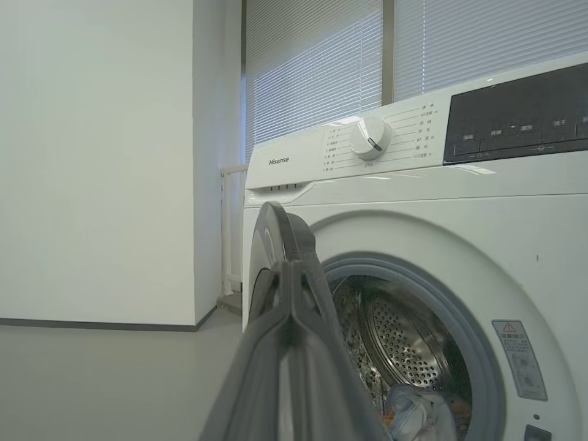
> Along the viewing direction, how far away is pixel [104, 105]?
1.42 meters
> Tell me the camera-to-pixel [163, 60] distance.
1.41 meters
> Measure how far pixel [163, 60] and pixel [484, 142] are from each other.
1.54 meters
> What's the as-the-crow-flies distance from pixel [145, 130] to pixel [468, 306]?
1.54 meters
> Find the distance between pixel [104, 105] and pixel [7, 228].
0.79 meters
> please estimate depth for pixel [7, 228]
1.40 meters
